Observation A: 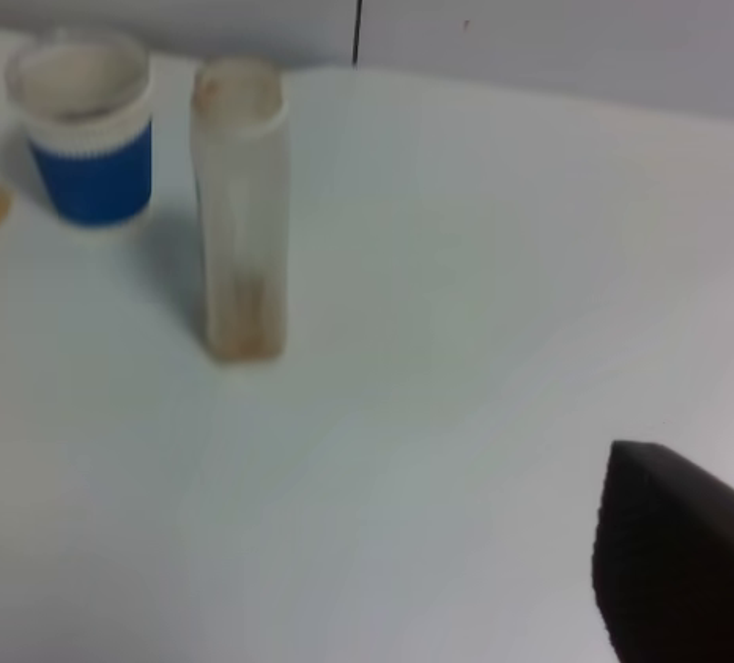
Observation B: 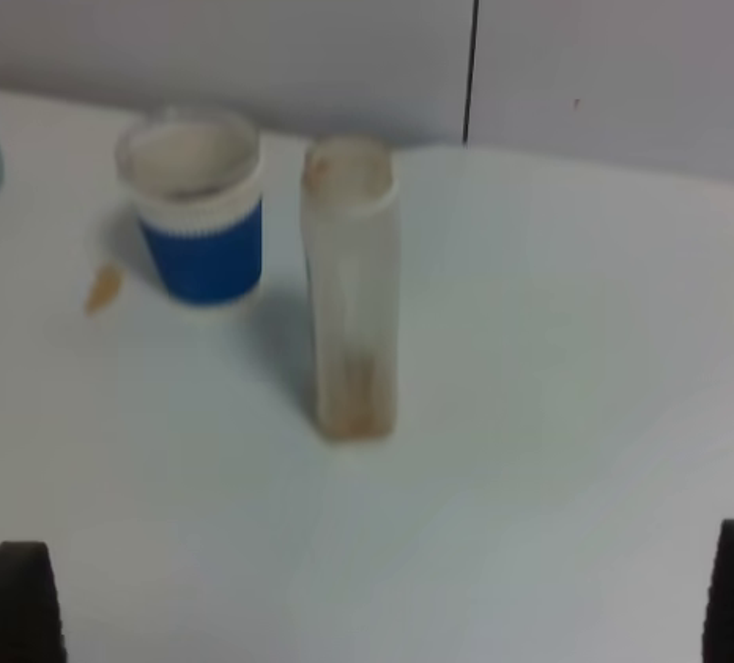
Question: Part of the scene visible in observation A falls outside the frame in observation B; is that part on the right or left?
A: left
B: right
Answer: B

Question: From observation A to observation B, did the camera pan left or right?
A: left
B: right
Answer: A

